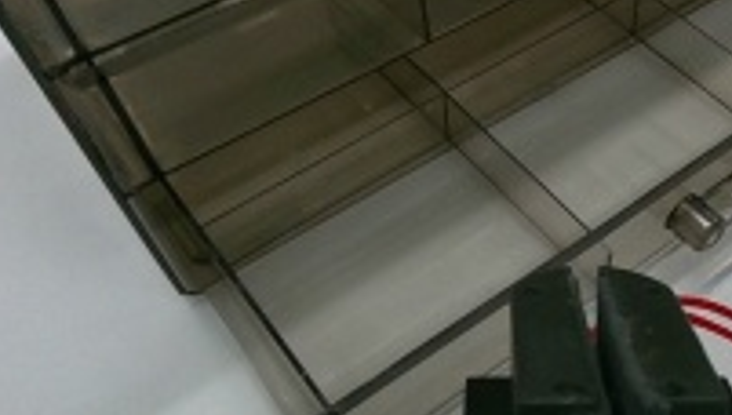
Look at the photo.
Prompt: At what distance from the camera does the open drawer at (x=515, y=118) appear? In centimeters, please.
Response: 23.8 cm.

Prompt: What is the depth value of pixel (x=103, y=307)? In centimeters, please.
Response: 21.9 cm.

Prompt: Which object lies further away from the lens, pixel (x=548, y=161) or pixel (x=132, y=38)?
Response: Pixel (x=548, y=161).

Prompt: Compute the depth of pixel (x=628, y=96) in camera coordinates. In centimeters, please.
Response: 23.7 cm.

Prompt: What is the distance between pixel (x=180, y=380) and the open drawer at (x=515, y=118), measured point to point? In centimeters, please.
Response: 11.9 cm.

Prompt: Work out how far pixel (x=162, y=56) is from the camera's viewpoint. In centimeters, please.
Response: 16.9 cm.

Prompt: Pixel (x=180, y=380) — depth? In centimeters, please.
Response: 20.1 cm.

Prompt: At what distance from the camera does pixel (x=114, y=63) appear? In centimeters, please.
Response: 16.5 cm.

